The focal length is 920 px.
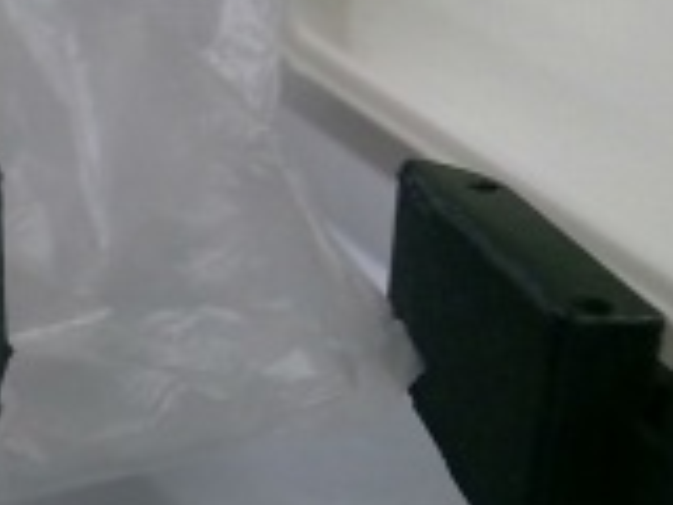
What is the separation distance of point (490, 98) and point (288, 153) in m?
0.048

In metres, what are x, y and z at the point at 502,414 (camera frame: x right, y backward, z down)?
(0.014, -0.087, 0.014)

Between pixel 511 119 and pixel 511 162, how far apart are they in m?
0.012

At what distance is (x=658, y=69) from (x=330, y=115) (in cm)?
7.5

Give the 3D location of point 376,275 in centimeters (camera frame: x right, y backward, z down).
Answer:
(0.7, -17.9, 0.4)

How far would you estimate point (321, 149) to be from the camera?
193 millimetres

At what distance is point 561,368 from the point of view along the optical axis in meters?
0.079

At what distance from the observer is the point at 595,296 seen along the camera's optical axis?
3.19 inches

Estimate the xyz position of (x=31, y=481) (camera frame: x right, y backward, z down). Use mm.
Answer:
(-46, -135, 35)

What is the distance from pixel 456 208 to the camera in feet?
0.316

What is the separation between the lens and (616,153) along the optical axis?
0.671 feet

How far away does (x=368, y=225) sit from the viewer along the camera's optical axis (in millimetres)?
185

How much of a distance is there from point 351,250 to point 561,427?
0.337 ft

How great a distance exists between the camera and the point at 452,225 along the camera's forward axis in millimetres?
95

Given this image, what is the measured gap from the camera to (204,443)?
147 millimetres

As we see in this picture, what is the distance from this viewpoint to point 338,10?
0.641 ft
